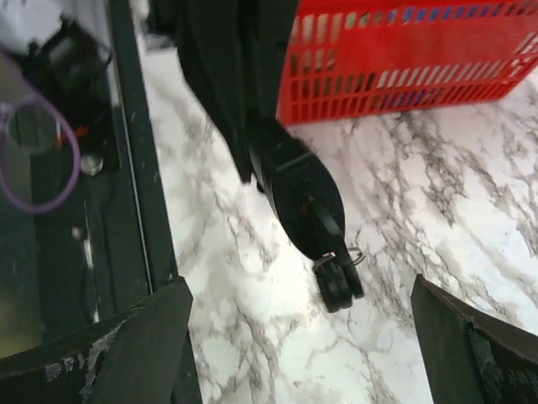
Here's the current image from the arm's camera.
How far are you from the red basket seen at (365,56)? Measure from the fingertips. Round it.
Approximately 40 cm.
